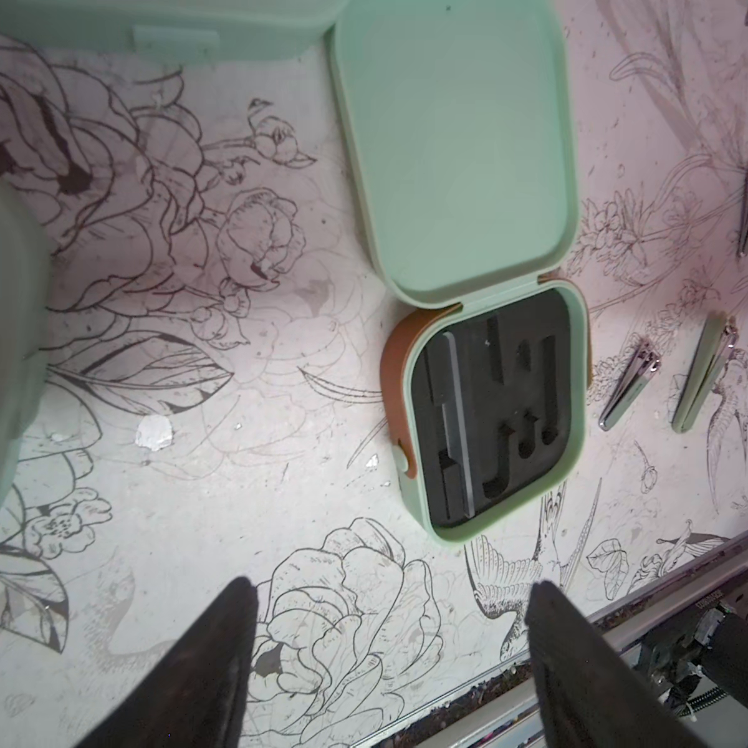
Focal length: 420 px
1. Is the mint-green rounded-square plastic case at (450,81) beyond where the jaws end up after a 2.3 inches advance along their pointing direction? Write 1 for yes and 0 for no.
1
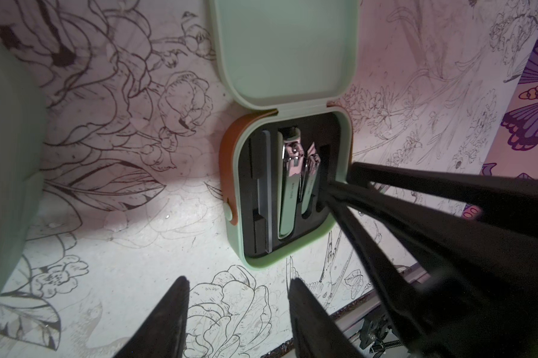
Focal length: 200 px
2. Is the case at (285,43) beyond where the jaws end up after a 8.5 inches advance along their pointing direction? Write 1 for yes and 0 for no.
0
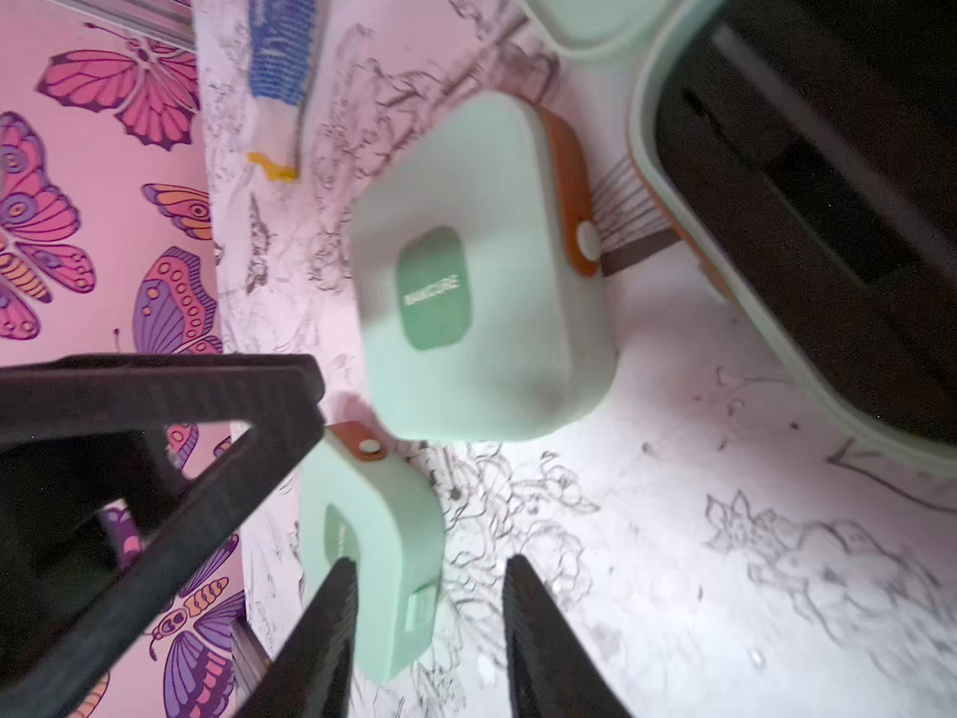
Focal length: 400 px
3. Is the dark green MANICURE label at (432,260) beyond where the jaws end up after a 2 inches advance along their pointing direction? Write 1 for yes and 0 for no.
1
